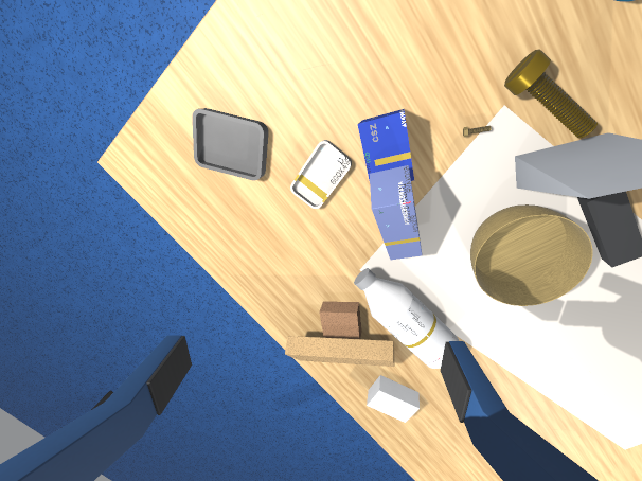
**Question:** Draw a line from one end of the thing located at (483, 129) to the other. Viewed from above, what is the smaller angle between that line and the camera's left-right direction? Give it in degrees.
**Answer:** 12

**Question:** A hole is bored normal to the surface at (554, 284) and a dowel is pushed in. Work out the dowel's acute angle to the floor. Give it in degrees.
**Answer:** 4

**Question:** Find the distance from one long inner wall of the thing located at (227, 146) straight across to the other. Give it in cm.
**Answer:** 6.3

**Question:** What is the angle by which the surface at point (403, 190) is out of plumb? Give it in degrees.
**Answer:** 34

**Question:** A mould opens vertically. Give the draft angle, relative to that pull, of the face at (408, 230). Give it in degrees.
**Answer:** 56

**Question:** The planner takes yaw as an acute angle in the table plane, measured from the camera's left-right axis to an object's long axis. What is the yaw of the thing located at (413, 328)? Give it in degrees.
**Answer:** 42

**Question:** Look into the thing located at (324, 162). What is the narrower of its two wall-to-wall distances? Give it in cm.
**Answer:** 4.3

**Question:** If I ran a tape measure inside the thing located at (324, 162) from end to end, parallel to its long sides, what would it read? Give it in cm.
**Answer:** 7.8

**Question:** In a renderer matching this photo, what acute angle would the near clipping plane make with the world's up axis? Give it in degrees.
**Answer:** 61

